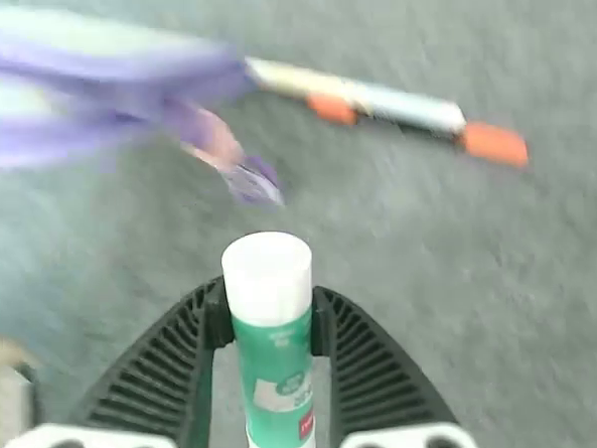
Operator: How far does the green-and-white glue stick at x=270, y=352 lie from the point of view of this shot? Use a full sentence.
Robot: The distance between the lens and the green-and-white glue stick at x=270, y=352 is 11.9 centimeters.
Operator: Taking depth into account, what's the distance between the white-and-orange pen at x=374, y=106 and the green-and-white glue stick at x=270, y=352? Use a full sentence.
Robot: The segment joining the white-and-orange pen at x=374, y=106 and the green-and-white glue stick at x=270, y=352 has a length of 21.4 centimeters.
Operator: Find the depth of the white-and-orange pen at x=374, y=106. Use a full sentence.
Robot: The estimated depth of the white-and-orange pen at x=374, y=106 from the camera is 29.4 centimeters.
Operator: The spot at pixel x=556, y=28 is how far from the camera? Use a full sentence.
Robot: The spot at pixel x=556, y=28 appears at a camera distance of 30.0 centimeters.
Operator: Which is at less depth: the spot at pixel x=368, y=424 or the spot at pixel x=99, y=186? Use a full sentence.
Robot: Looking at the spot at pixel x=368, y=424 and the spot at pixel x=99, y=186, the camera sits closer to the spot at pixel x=368, y=424.
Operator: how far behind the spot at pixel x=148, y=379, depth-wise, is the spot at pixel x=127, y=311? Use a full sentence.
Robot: Relative to the spot at pixel x=148, y=379, the spot at pixel x=127, y=311 is further back by 20.0 centimeters.
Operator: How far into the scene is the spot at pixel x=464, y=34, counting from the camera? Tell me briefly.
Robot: The depth of the spot at pixel x=464, y=34 is 29.9 centimeters.
